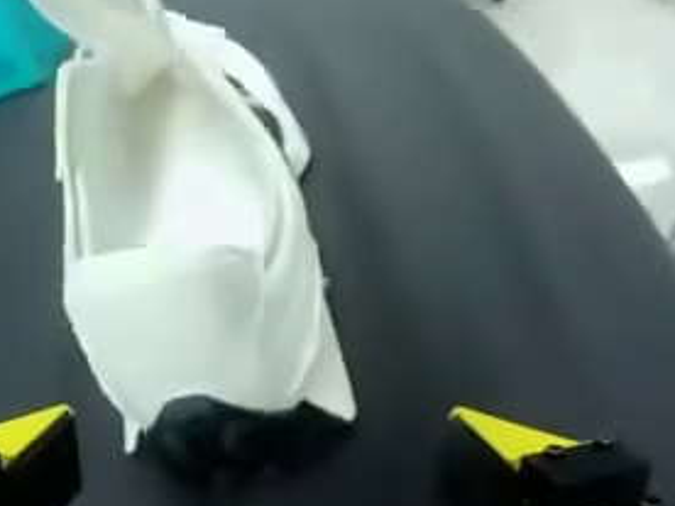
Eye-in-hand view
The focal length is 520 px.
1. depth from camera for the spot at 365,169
Roughly 28.4 cm
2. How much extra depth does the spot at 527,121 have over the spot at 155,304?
Roughly 19.2 cm
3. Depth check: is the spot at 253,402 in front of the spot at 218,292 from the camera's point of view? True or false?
False
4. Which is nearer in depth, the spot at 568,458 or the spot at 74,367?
The spot at 568,458
